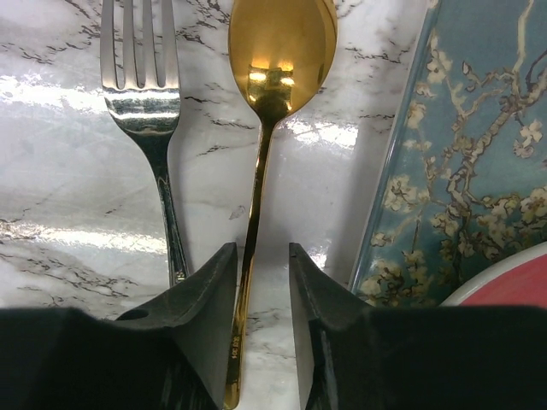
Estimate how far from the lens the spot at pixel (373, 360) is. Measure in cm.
It's about 3.1 cm away.
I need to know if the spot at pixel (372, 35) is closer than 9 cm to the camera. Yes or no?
no
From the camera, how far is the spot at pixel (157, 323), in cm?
6.7 cm, roughly.
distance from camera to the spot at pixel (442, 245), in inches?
Approximately 6.1 in.
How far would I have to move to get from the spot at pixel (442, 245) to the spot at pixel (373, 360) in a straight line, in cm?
Around 14.2 cm.
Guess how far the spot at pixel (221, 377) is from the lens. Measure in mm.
I'd estimate 95 mm.
